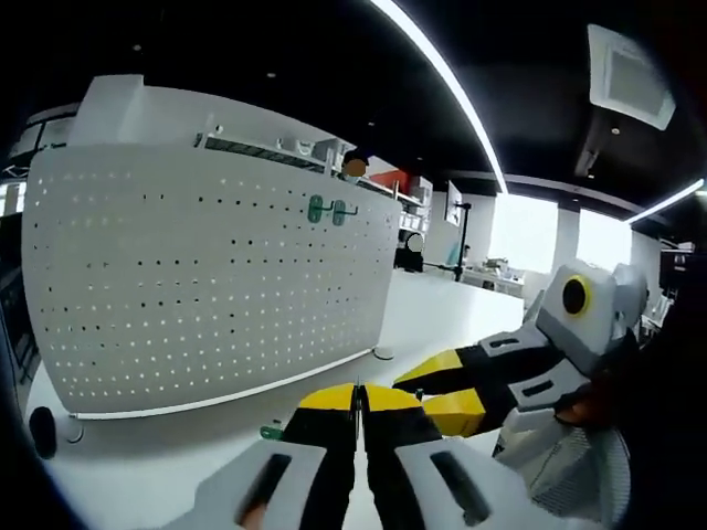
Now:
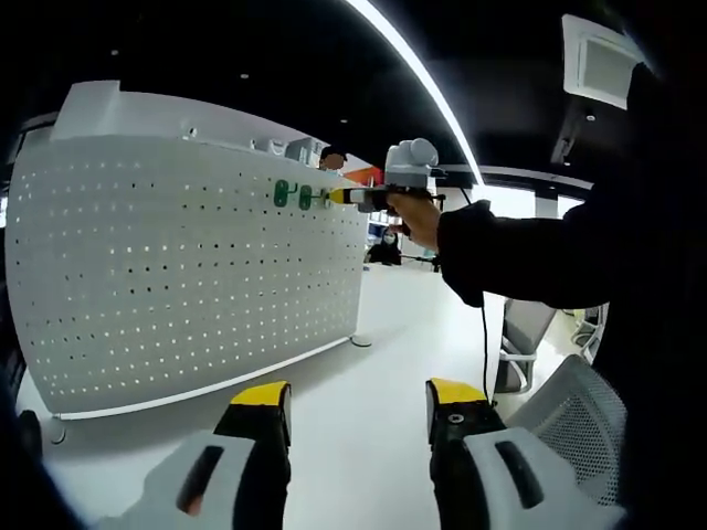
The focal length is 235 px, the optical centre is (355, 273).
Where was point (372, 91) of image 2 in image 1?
[400, 94]
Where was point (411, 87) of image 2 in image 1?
[438, 92]
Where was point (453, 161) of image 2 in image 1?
[478, 168]
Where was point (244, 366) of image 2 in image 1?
[269, 376]
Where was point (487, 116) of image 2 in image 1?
[514, 125]
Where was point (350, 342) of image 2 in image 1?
[372, 355]
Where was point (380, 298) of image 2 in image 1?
[402, 308]
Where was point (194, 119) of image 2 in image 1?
[220, 116]
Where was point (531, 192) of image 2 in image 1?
[555, 203]
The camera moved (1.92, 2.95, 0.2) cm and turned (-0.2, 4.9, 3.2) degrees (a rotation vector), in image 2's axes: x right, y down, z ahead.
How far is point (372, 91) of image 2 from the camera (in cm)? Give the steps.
Match in image 1: (400, 94)
Lens distortion: too large to triangulate
Depth ≈ 234.0 cm
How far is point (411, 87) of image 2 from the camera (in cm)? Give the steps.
Match in image 1: (438, 92)
Lens distortion: too large to triangulate
Depth ≈ 214.9 cm
